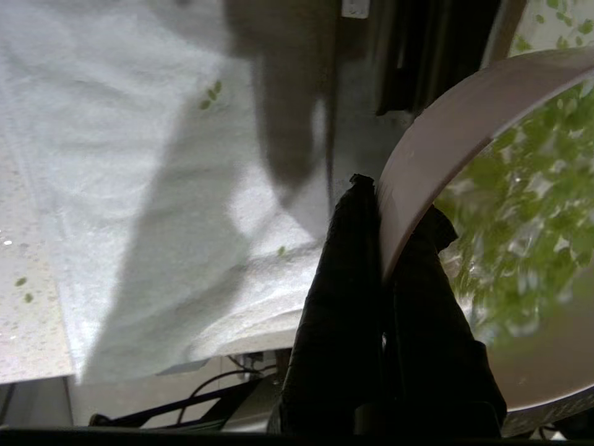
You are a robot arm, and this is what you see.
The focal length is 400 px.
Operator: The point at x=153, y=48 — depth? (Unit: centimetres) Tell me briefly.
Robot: 27.0cm from the camera.
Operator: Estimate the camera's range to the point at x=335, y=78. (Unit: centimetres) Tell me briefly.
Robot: It's about 30.4cm away.
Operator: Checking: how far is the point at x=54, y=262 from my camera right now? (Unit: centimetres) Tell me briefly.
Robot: I'd say 32.1cm.
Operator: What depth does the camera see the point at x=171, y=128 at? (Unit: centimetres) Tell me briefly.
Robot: Depth: 29.7cm.
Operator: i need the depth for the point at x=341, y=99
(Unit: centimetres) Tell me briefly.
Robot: Roughly 30.4cm from the viewpoint.
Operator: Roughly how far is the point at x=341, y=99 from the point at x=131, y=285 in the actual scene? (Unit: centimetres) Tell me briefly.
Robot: That's roughly 22.7cm.
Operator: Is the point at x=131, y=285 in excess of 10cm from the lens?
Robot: yes
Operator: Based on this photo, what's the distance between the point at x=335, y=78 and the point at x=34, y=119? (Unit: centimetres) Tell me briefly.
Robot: It comes to 20.1cm.
